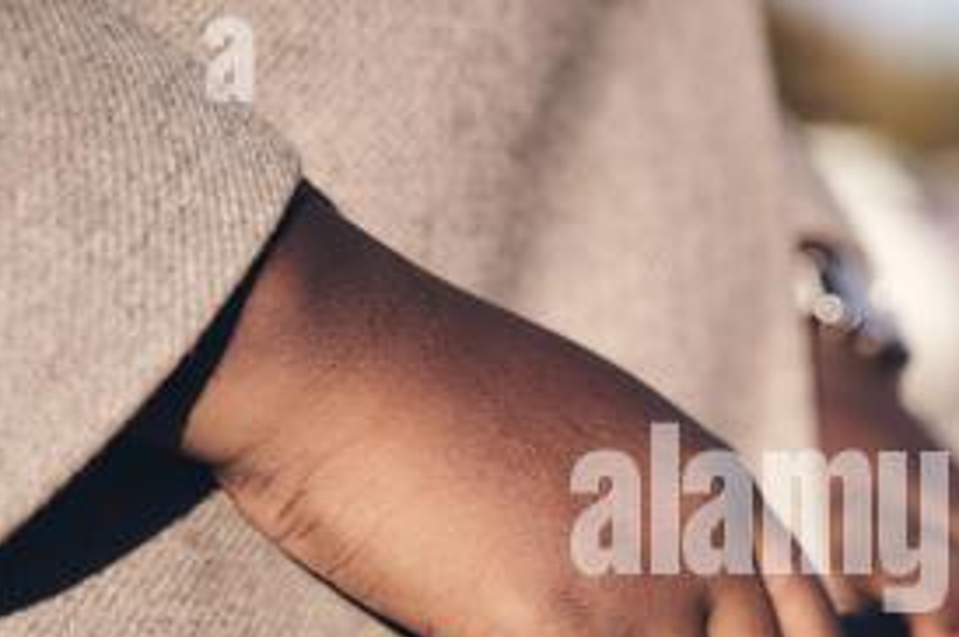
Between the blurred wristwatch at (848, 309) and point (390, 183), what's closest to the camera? Point (390, 183) is in front.
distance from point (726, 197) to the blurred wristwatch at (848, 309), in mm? I'd say 108 millimetres.
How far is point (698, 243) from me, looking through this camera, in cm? Approximately 89.1 centimetres.
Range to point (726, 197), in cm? Depth: 91.3 centimetres.
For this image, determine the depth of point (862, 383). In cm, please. 101.8 centimetres or so.
